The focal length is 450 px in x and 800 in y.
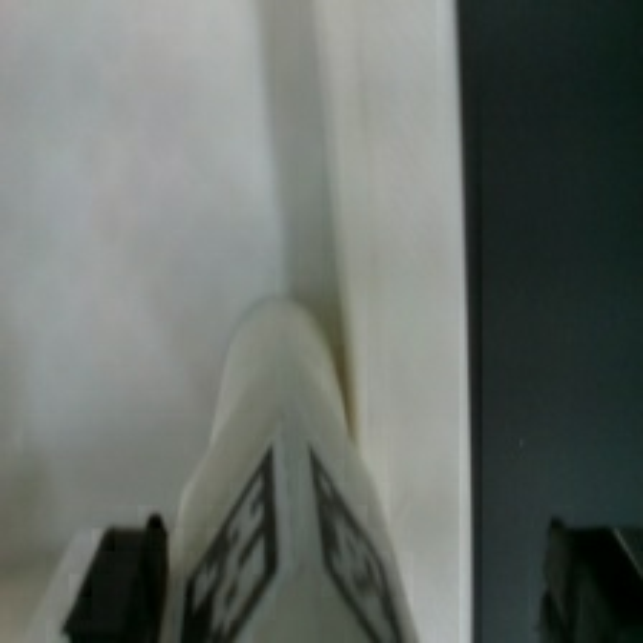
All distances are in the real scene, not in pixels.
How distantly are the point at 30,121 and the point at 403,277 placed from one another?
3.70 inches

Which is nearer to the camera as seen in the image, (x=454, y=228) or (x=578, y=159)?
(x=454, y=228)

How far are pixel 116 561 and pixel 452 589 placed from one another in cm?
8.1

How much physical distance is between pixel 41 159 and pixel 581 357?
0.156 meters

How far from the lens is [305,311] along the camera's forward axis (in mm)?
126

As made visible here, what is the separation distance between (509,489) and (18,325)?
14.6cm

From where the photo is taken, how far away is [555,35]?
12.5 centimetres

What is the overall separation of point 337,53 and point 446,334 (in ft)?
0.141

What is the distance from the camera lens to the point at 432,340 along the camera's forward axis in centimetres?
10.5

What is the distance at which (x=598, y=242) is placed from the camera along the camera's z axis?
5.36 inches

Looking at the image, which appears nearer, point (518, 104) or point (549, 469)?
point (518, 104)

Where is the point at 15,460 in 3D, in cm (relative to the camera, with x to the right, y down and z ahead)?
(-8.6, 2.3, 12.6)

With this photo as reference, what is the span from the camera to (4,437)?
125 mm

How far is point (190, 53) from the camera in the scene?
0.371ft

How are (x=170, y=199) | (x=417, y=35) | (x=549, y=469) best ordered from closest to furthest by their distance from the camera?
(x=417, y=35) → (x=170, y=199) → (x=549, y=469)

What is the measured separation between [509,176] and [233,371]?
0.083 metres

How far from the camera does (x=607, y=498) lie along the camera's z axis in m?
0.151

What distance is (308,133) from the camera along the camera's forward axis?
4.65 inches

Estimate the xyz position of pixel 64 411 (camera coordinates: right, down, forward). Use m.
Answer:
(-0.072, 0.015, 0.125)

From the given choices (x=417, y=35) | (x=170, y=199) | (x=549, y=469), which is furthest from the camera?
(x=549, y=469)

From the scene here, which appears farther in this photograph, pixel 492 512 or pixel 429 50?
pixel 492 512

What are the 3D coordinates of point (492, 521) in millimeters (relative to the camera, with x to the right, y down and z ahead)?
(54, 38, 149)

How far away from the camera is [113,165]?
11.6cm
